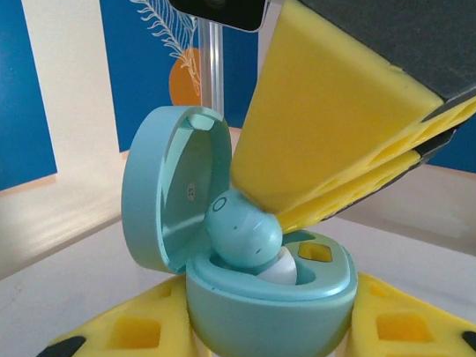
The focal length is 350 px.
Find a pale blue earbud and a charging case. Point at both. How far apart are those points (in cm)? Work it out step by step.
Pale blue earbud: pixel (242, 235), depth ≈ 6.9 cm
Charging case: pixel (276, 310), depth ≈ 6.1 cm
Difference across the image ≈ 1.3 cm
Depth difference = 6.9 - 6.1 = 0.8 cm
Distance = √(difference across the image² + depth difference²) = √(1.3² + 0.8²) = 1.5 cm
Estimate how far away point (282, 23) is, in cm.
6.2
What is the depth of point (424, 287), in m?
0.526
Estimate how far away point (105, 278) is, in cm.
52.2
